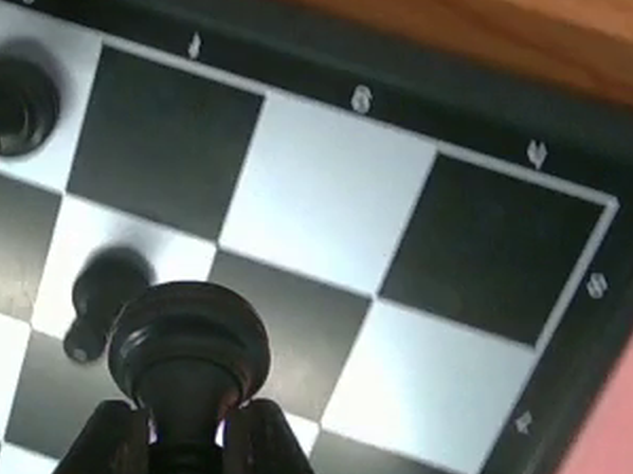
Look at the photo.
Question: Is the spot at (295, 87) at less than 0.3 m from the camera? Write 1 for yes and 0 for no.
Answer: 1

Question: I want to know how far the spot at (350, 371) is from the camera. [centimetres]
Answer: 17.1 cm

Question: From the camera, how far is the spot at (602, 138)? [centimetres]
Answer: 15.1 cm

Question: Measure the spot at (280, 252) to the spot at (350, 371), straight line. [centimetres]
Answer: 2.9 cm

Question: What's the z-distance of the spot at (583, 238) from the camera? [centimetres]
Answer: 15.8 cm

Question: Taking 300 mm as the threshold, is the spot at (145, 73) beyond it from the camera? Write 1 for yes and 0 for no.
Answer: 0

